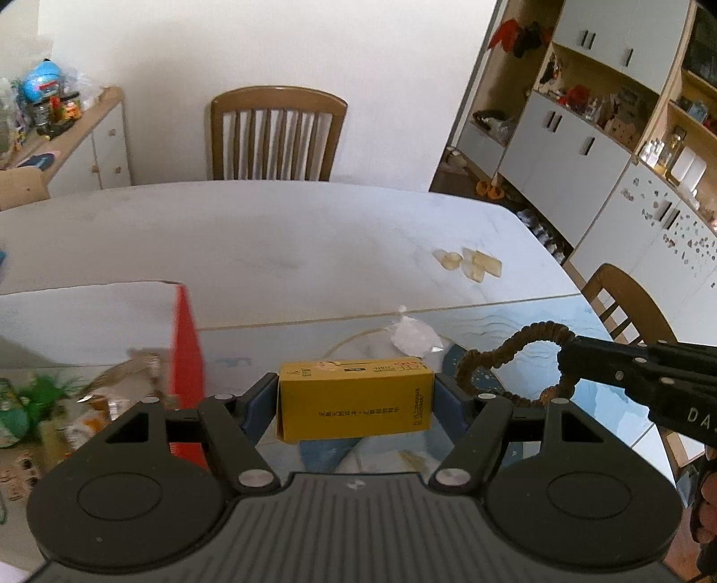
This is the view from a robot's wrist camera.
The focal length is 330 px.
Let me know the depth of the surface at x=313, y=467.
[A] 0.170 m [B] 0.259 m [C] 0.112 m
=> B
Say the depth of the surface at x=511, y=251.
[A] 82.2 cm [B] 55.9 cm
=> B
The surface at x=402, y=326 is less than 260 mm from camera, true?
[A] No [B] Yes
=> A
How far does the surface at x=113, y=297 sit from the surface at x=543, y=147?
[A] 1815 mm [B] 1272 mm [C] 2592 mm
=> C
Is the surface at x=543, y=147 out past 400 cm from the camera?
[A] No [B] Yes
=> A
